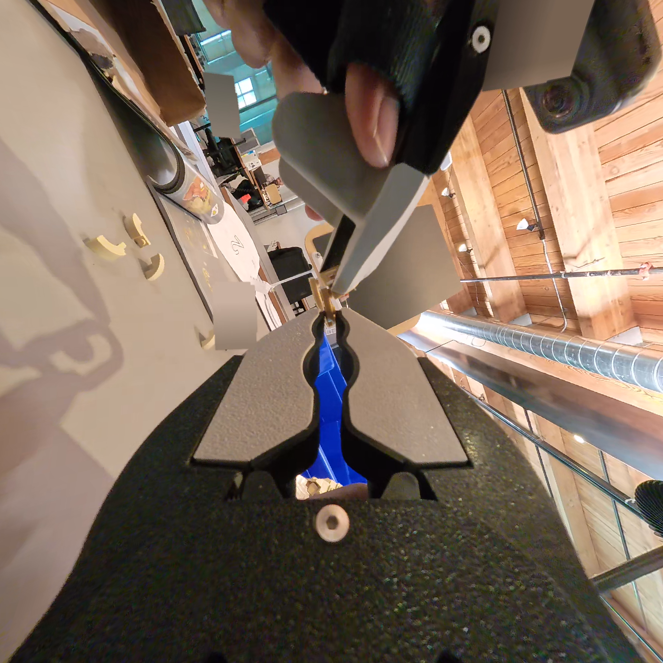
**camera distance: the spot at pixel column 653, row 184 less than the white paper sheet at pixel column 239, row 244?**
No.

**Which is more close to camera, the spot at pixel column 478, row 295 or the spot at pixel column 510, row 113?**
spot at pixel column 510, row 113

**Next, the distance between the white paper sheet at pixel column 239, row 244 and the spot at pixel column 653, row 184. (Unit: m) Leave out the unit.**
2.95

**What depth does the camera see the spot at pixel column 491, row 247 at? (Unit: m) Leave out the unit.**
3.50

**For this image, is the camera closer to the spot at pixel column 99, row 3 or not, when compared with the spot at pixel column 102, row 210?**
No.

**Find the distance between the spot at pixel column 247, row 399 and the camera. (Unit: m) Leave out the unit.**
0.08

